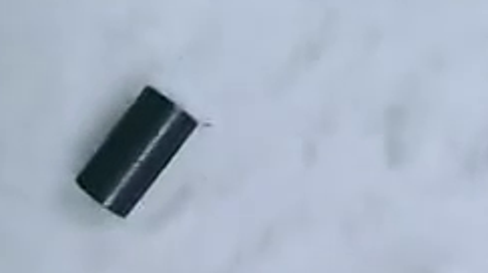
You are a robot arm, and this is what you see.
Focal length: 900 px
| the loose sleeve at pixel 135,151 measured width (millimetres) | 18 |
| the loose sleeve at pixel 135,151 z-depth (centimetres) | 24.5 |
